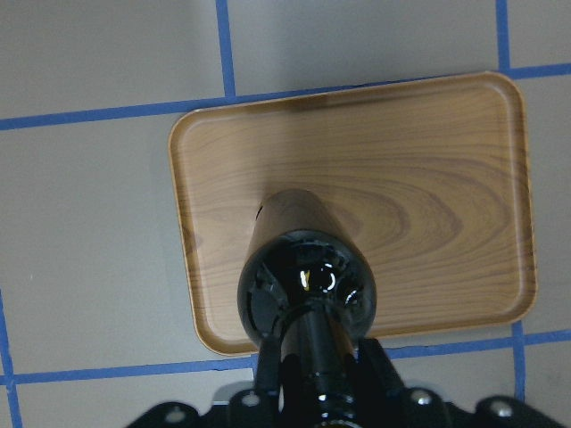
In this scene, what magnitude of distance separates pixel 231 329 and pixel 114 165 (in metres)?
0.18

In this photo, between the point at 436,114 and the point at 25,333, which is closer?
the point at 436,114

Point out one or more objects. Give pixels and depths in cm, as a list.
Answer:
- wooden tray (429, 177): 36.7 cm

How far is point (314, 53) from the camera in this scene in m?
0.36

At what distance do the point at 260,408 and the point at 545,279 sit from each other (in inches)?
14.15

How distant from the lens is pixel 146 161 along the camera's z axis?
0.37 meters

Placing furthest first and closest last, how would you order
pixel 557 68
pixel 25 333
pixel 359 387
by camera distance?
pixel 25 333 > pixel 557 68 > pixel 359 387

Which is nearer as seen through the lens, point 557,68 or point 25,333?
point 557,68

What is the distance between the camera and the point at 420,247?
1.222ft

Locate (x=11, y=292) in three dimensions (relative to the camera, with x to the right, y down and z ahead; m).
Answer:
(-0.262, 0.075, 0.387)

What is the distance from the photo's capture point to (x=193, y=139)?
0.37 m

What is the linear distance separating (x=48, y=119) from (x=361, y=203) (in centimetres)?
29.3

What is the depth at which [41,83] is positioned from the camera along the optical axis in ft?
1.21

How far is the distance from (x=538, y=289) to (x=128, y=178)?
0.39 m

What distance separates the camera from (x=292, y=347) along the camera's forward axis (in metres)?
0.15

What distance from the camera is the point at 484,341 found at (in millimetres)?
382

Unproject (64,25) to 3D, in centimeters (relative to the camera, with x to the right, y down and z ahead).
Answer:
(-20.0, -16.7, 36.5)

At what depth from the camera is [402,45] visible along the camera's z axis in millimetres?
360
